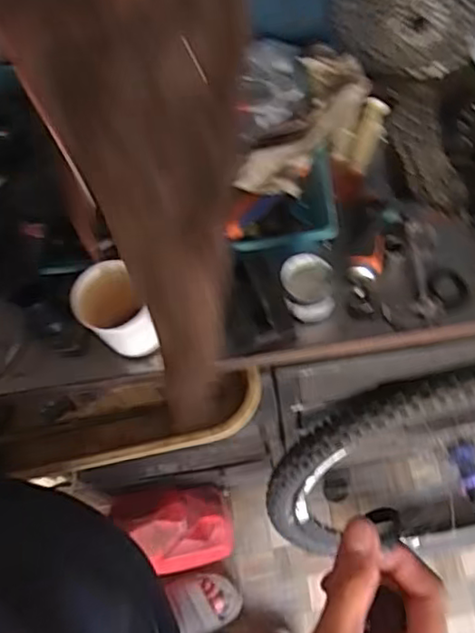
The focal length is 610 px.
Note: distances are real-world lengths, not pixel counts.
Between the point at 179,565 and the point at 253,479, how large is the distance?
0.262m

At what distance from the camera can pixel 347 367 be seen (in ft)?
2.520

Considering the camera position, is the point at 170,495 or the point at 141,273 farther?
the point at 170,495

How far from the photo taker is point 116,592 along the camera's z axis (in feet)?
1.719

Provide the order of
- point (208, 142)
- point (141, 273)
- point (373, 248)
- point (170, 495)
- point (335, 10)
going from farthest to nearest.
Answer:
point (170, 495), point (335, 10), point (373, 248), point (141, 273), point (208, 142)

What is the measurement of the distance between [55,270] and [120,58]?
1.533ft

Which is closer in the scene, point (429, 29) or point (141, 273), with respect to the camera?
point (141, 273)

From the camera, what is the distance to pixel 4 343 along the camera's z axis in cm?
67.8

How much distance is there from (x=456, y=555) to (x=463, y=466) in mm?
394

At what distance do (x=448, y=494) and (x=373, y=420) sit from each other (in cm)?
63.9

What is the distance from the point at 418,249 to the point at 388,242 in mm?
36

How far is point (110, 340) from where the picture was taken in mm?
594

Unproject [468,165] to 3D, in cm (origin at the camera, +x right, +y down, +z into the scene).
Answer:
(28.1, -18.5, 69.8)

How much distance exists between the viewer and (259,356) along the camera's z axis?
62.8 cm

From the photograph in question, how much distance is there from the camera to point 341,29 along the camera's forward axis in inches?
29.14

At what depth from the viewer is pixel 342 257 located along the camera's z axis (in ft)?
2.152

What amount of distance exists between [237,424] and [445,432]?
567 mm

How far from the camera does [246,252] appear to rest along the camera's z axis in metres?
0.671

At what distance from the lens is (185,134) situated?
286mm

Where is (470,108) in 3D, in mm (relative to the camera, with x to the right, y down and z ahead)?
(300, -269, 730)

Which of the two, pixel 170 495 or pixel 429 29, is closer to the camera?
pixel 429 29

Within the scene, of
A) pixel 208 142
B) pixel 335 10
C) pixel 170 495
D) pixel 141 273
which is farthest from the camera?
pixel 170 495

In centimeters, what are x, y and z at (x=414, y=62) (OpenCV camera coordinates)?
(22.8, -32.9, 73.7)
